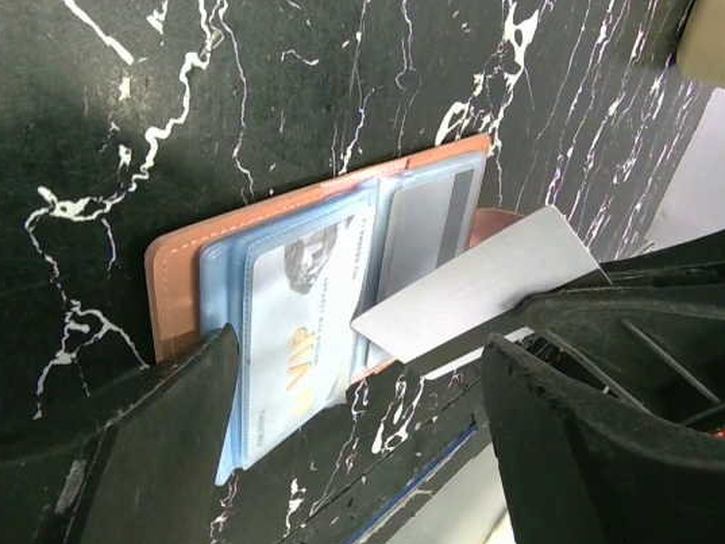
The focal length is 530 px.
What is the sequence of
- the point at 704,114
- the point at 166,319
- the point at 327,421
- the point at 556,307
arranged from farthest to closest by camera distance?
1. the point at 704,114
2. the point at 327,421
3. the point at 556,307
4. the point at 166,319

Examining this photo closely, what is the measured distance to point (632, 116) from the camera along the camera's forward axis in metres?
0.389

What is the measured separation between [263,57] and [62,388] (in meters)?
0.095

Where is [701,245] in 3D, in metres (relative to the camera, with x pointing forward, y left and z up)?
(0.188, -0.122, 0.010)

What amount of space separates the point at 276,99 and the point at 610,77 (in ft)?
0.850

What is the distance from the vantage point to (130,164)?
11.6 centimetres

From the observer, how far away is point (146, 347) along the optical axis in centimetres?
14.4

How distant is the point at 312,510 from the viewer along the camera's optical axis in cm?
28.0

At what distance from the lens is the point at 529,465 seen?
0.335 feet

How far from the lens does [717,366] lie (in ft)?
0.610

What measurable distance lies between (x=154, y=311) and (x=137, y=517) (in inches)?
2.29

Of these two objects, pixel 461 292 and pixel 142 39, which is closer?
pixel 142 39

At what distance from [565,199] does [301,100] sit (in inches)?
10.30

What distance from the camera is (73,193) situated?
11.0 centimetres

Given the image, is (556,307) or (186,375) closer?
(186,375)

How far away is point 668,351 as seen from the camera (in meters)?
0.187

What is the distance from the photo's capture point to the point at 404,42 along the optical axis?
0.165 metres

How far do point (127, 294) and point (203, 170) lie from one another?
3.6 centimetres

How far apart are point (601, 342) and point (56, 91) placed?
0.185 m

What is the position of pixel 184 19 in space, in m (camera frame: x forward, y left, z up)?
(0.111, 0.037, 0.053)

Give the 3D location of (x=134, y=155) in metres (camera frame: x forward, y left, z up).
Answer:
(0.116, 0.050, 0.026)

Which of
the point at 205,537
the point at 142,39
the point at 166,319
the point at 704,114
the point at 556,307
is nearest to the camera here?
the point at 142,39

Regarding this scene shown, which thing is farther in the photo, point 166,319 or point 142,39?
point 166,319
